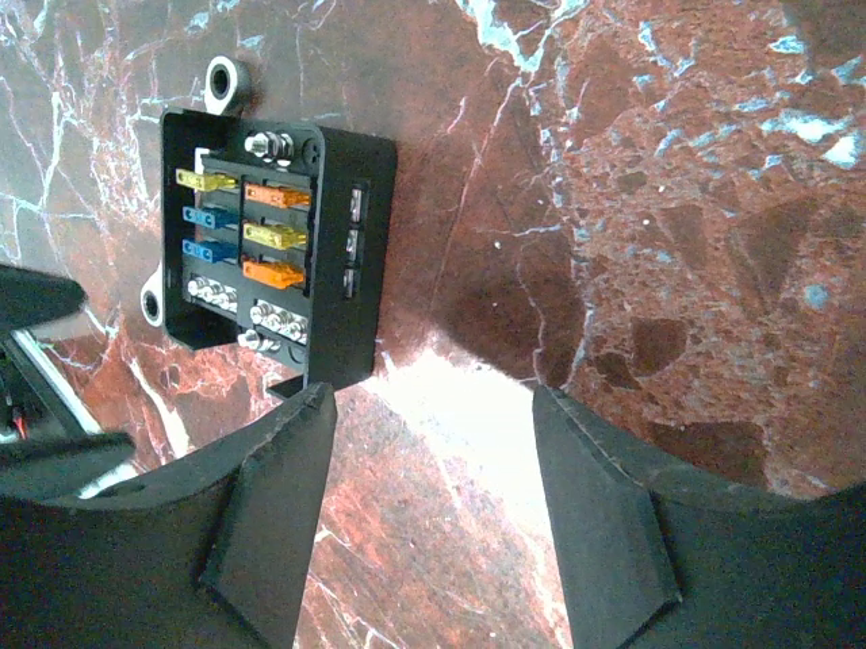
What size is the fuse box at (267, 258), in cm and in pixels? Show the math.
True span ≈ 8.0 cm
Opposite edges: (258, 350), (281, 122)
Apparent span = sqrt((281 - 258)^2 + (350 - 122)^2) = 229 px
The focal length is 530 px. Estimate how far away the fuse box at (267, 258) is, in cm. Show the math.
Depth = focal length * true span / apparent span = 530 * 8.0 / 229 = 18.5 cm
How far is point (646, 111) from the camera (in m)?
0.128
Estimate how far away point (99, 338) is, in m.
0.323
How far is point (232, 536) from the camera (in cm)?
7.5
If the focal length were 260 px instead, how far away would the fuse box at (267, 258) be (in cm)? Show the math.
Depth = focal length * true span / apparent span = 260 * 8.0 / 229 = 9.1 cm
